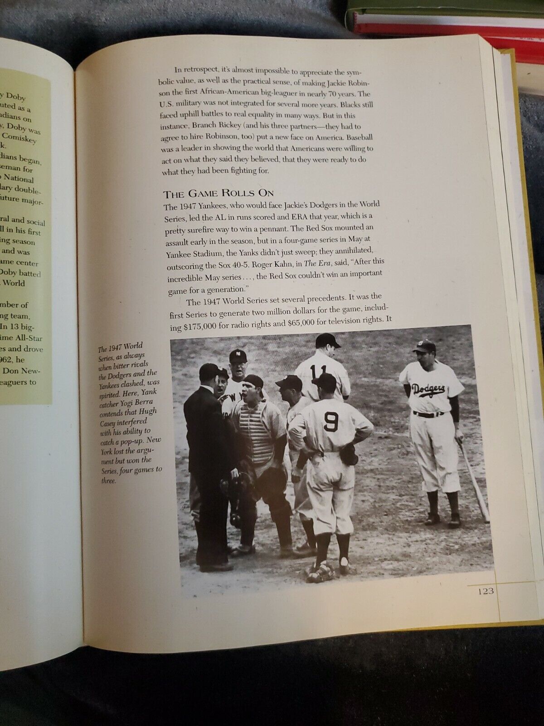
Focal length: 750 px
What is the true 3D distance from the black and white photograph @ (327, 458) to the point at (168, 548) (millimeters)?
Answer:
89 mm
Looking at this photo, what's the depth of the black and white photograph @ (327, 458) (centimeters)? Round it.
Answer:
38 cm
